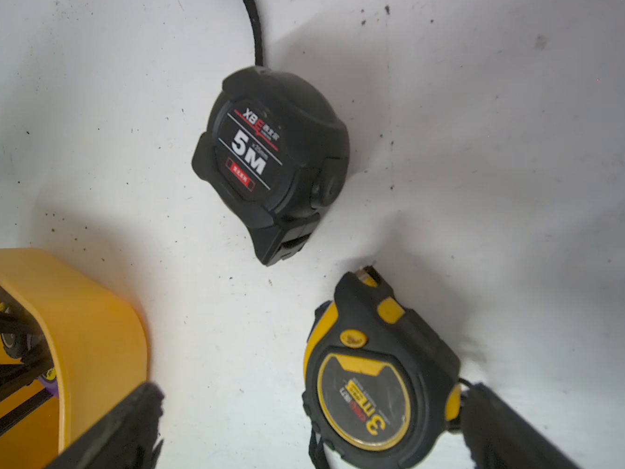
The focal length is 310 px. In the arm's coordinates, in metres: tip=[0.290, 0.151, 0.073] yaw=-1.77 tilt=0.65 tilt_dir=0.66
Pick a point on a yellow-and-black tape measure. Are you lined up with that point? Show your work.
Yellow-and-black tape measure: at (378, 380)
Where the gripper would land, going straight down: (351, 353)
Error right in the image ≈ 0.011 m
Error up in the image ≈ -0.008 m
Image right, in the arm's axes = (cos(yaw), sin(yaw)) = (cos(-1.77), sin(-1.77)) = (-0.198, -0.980)
Image up, in the arm's axes = (-sin(yaw), cos(yaw)) = (0.980, -0.198)
Move = error right * image right + error up * image up = 0.011 * (-0.198, -0.980) + (-0.008) * (0.980, -0.198) = (-0.010, -0.009) m
Target = tip + move = (0.290, 0.151) + (-0.010, -0.009) = (0.280, 0.142) m
Length of the move = sqrt((-0.010)^2 + (-0.009)^2) = 0.013 m
Lined up (within 0.02 m)? 0.013 < 0.02, so yes
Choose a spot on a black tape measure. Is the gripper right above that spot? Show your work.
Black tape measure: at (271, 162)
Where the gripper would land, going straight down: (351, 353)
Error right in the image ≈ -0.034 m
Error up in the image ≈ 0.071 m
Image right, in the arm's axes = (cos(yaw), sin(yaw)) = (cos(-1.77), sin(-1.77)) = (-0.198, -0.980)
Image up, in the arm's axes = (-sin(yaw), cos(yaw)) = (0.980, -0.198)
Move = error right * image right + error up * image up = -0.034 * (-0.198, -0.980) + 0.071 * (0.980, -0.198) = (0.076, 0.019) m
Target = tip + move = (0.290, 0.151) + (0.076, 0.019) = (0.366, 0.170) m
Length of the move = sqrt(0.076^2 + 0.019^2) = 0.078 m
Lined up (within 0.02 m)? 0.078 >= 0.02, so no
